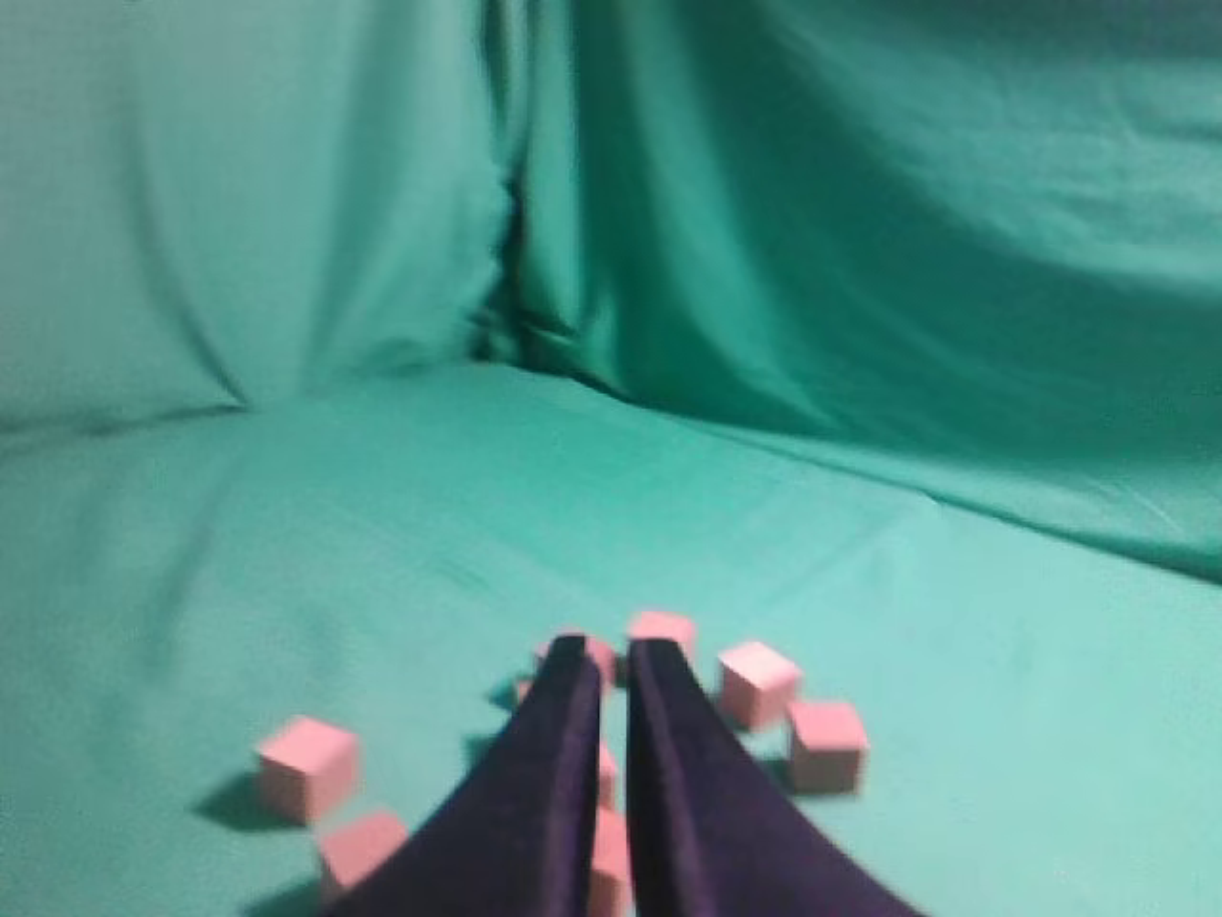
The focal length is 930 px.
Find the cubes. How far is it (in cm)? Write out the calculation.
Pixel: (758, 681)
Endpoints: (759, 642), (759, 730)
Apparent size = 730 - 642 = 88 px
Actual size: about 4.5 cm
Depth = focal length * actual size / apparent size = 930 * 4.5 / 88 = 47.6 cm
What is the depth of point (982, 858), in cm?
40.2
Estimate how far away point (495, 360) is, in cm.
112.9
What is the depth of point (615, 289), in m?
1.01
